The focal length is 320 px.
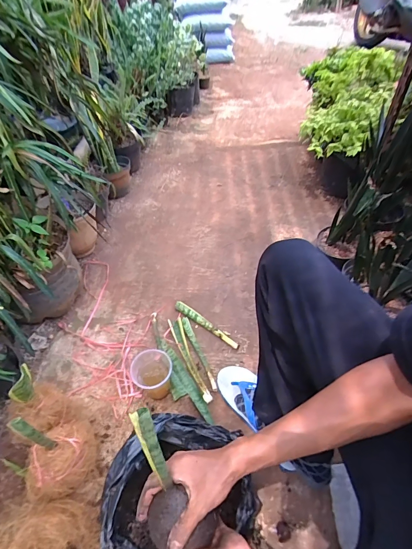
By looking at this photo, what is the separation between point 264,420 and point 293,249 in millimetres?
372

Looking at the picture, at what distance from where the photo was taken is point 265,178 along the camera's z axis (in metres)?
1.47

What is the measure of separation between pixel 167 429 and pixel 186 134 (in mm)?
1588

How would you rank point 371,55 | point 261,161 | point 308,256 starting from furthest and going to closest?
point 261,161
point 371,55
point 308,256

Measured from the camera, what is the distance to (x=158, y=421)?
0.58 meters

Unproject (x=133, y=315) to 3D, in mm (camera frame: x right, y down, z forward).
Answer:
(-215, 121, 940)

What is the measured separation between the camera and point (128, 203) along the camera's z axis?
1319mm

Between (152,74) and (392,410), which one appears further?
(152,74)

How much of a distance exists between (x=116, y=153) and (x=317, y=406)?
4.031 feet

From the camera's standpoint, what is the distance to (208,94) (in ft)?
7.71

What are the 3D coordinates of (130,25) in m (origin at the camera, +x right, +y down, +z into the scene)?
(-0.362, -1.202, 1.539)

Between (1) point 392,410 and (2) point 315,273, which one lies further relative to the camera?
(2) point 315,273

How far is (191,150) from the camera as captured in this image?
1.63 meters

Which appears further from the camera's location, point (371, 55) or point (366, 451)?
point (371, 55)

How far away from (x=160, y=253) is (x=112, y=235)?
0.20 m

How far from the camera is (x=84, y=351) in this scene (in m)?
0.86

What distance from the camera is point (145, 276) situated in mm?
1054

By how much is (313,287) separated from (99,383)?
60.0 centimetres

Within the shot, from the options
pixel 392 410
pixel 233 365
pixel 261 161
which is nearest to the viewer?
pixel 392 410

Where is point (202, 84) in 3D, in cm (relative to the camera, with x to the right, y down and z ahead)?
(-2.5, -140.3, 236.1)

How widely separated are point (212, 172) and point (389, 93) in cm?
74.2

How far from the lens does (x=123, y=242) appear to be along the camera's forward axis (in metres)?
1.17

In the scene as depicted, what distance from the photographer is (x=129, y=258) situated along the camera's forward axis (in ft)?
3.65
